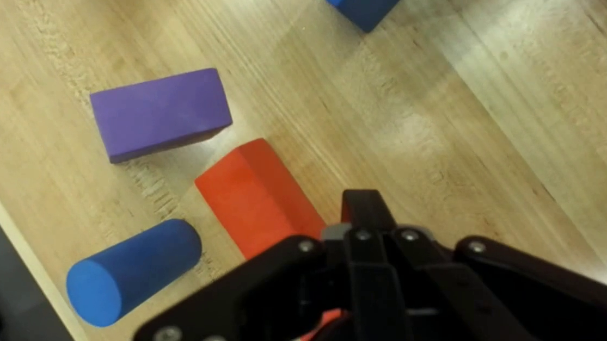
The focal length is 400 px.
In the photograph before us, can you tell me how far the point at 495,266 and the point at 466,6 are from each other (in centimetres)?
14.1

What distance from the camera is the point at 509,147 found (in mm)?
208

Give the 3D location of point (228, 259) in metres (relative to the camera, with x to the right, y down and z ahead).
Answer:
(-0.052, 0.062, 0.275)

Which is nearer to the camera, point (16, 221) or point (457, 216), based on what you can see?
point (457, 216)

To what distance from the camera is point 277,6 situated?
22.9 centimetres

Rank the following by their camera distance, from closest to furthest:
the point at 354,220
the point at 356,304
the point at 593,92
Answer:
the point at 356,304 < the point at 354,220 < the point at 593,92

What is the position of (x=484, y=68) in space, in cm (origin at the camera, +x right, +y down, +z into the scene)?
(9.0, -5.1, 20.3)

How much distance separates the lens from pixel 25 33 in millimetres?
296

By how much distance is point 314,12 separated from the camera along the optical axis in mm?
223

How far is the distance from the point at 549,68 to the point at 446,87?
0.046 metres

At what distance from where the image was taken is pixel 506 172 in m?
0.211

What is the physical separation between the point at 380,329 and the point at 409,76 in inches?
6.39

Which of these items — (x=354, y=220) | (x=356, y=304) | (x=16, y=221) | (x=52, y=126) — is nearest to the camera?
(x=356, y=304)

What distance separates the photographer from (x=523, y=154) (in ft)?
0.680

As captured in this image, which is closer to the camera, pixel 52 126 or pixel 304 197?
pixel 304 197

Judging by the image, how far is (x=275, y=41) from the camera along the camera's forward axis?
9.17 inches

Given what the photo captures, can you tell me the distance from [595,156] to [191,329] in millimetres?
205

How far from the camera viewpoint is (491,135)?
8.23 inches

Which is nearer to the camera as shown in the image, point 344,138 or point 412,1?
point 412,1

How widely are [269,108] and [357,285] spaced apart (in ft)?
0.540

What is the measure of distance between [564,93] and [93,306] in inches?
10.32

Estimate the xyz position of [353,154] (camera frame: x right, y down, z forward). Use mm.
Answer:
(28, -9, 231)

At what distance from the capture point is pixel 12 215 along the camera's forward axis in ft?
1.105
